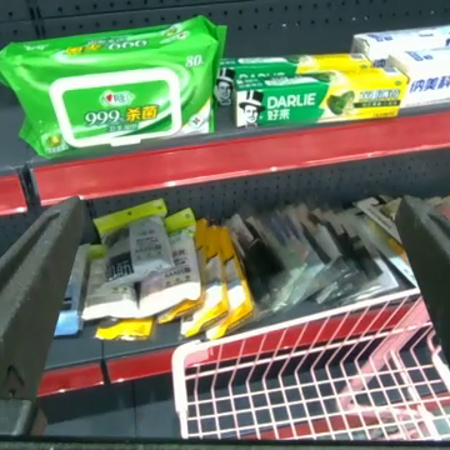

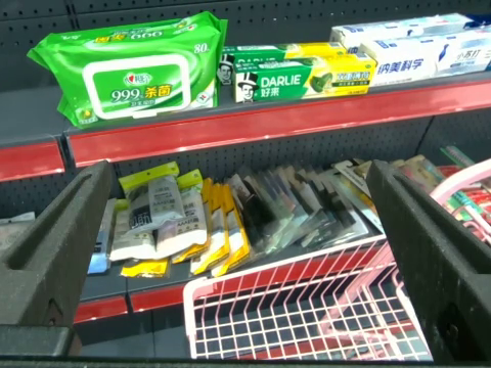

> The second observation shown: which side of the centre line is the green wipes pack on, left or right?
Left
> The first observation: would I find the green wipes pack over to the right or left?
Left
